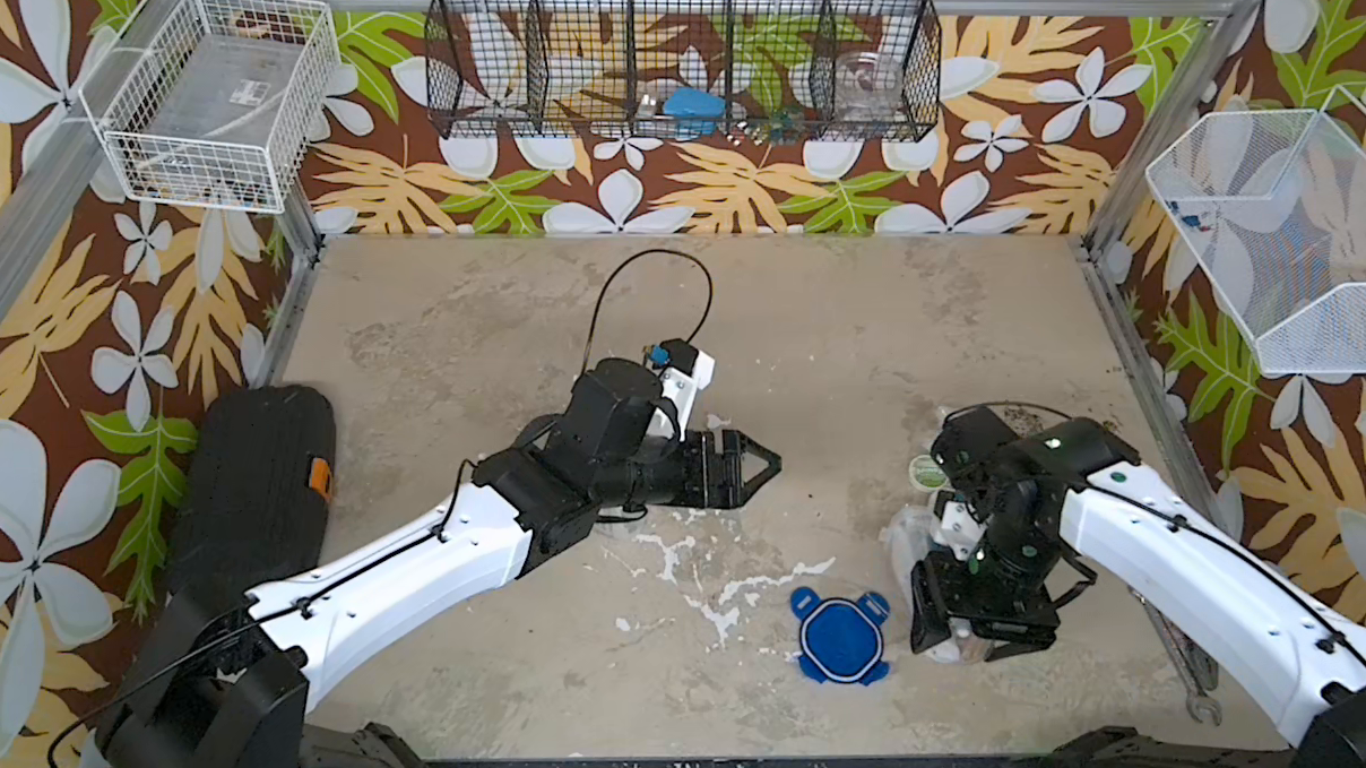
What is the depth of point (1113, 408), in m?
1.054
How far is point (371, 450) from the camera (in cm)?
101.0
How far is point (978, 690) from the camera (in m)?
0.838
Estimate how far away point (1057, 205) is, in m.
1.225
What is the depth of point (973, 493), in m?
0.679
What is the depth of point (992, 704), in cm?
83.1
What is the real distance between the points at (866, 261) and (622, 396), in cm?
69.7
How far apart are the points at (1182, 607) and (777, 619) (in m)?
0.448
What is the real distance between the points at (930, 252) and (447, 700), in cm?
87.3
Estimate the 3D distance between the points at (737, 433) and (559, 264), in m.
0.580
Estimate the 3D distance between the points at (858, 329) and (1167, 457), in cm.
40.7
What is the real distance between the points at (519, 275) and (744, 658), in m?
0.613
